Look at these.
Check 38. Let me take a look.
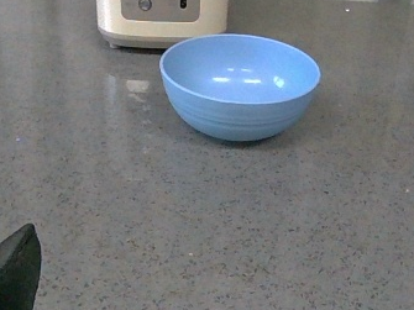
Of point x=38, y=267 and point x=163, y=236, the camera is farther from point x=163, y=236.
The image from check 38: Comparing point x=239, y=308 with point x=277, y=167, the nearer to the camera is point x=239, y=308.
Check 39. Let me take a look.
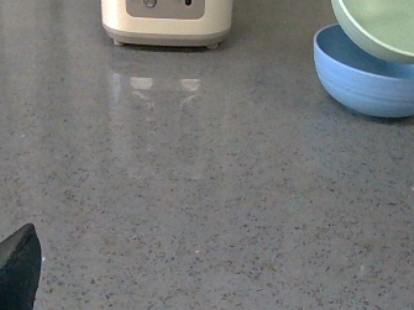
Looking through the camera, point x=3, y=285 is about 8.2 centimetres away.
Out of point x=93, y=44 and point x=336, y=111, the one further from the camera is point x=93, y=44.
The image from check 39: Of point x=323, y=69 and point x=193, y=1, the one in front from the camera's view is point x=323, y=69.
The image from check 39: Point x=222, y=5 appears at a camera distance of 53.3 centimetres.
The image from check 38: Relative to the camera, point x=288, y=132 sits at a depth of 43.8 centimetres.
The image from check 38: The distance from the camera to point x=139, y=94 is 48.4 centimetres.
